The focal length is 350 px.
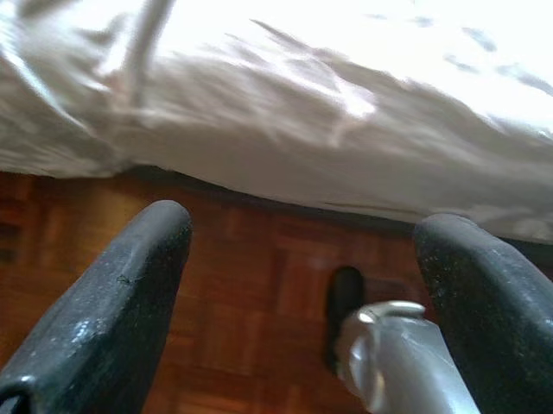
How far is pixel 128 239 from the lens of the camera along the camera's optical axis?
0.075 metres

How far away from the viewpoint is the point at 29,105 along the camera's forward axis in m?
0.254

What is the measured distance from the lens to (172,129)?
0.263 metres

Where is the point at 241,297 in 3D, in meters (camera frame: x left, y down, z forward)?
(0.071, 0.182, 0.685)

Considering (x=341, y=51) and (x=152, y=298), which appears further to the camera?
(x=341, y=51)

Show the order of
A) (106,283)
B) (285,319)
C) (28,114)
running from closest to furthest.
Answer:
(106,283) → (28,114) → (285,319)

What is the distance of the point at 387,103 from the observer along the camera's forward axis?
0.798 feet

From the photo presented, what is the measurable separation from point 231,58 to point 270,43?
0.029 metres

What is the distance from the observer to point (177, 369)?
2.216ft

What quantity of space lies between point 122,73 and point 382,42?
183 millimetres

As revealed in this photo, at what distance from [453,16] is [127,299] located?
0.908ft

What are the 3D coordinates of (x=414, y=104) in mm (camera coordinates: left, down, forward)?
(-97, -72, 243)

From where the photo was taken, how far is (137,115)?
256 millimetres

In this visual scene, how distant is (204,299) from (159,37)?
54.2 cm

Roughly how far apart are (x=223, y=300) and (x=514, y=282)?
0.659m

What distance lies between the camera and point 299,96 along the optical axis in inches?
9.62

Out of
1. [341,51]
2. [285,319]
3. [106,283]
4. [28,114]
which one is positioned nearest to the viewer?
[106,283]

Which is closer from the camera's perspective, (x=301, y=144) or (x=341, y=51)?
(x=341, y=51)

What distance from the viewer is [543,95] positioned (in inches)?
9.48

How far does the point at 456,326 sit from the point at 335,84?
0.645 ft

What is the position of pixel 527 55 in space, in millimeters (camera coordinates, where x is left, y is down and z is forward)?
(-176, -106, 240)

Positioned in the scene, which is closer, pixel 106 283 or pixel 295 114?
pixel 106 283

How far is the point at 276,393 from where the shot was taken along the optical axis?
2.230 ft
